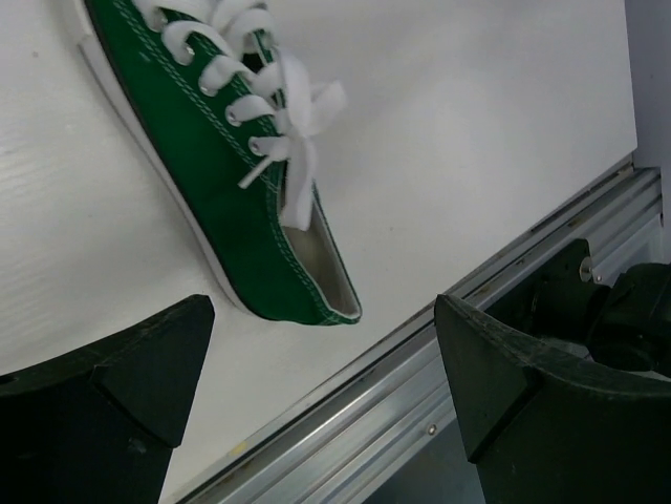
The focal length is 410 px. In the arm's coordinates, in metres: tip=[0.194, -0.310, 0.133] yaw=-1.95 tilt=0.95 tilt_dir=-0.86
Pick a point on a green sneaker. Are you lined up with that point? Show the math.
Green sneaker: pixel (222, 109)
Going straight down, the gripper lands at: (235, 275)
Error right in the image: about -0.012 m
Error up in the image: about 0.082 m
Image right, in the arm's axes = (cos(yaw), sin(yaw)) = (cos(-1.95), sin(-1.95)) = (-0.370, -0.929)
Image up, in the arm's axes = (-sin(yaw), cos(yaw)) = (0.929, -0.370)
Move = error right * image right + error up * image up = -0.012 * (-0.370, -0.929) + 0.082 * (0.929, -0.370) = (0.081, -0.019) m
Target = tip + move = (0.194, -0.310) + (0.081, -0.019) = (0.275, -0.329) m
Distance to move = sqrt(0.081^2 + (-0.019)^2) = 0.083 m
Lined up (within 0.02 m)? 0.083 >= 0.02, so no
